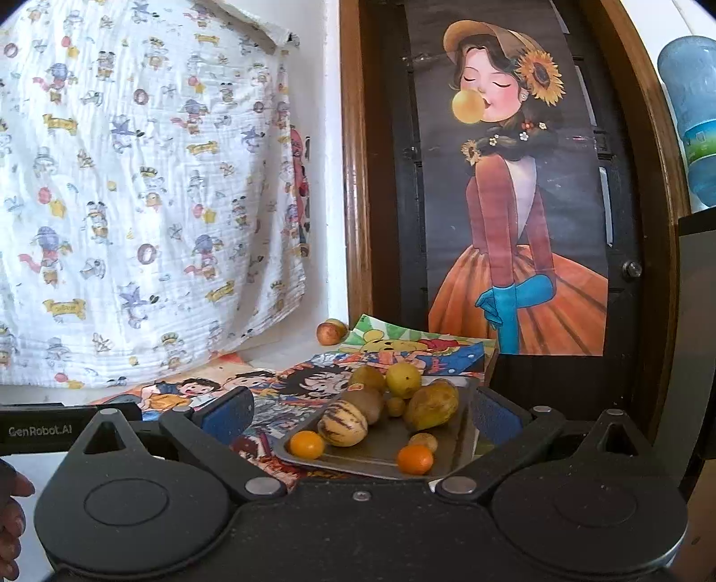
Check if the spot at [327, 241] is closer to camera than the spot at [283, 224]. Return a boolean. false
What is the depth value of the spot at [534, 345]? roughly 95.3 cm
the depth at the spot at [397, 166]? roughly 107.7 cm
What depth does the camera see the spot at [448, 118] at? roughly 97.3 cm
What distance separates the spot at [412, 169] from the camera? roughly 105.4 cm
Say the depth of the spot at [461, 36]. roughly 88.5 cm
